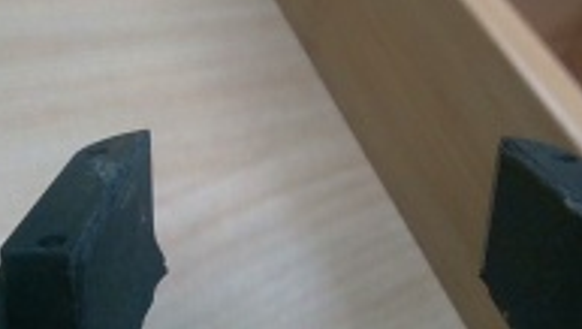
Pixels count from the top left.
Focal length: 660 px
Query: What's the z-distance of the point at (131,276) from the camera?
Result: The distance between the camera and the point at (131,276) comes out to 91mm.
Query: What's the z-distance of the box wall at (405,86) from the camera?
Result: The distance between the camera and the box wall at (405,86) comes out to 198mm.
Query: What's the z-distance of the point at (91,25) from the camera?
Result: The distance between the camera and the point at (91,25) comes out to 234mm.
Query: What's the z-distance of the point at (462,34) from the camera?
Result: The distance between the camera and the point at (462,34) comes out to 171mm.
Query: What's the z-distance of the point at (312,31) from the camera?
Result: The distance between the camera and the point at (312,31) comes out to 242mm.
Query: What's the z-distance of the point at (7,61) from the camera?
Result: The distance between the camera and the point at (7,61) comes out to 216mm.
